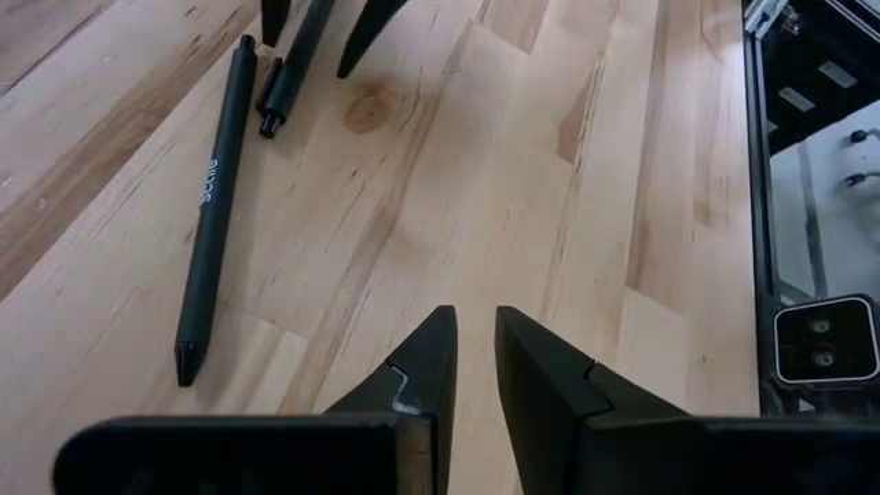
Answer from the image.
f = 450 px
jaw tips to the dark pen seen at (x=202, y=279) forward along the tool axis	42 millimeters
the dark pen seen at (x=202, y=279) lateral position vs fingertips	Left: 93 millimeters
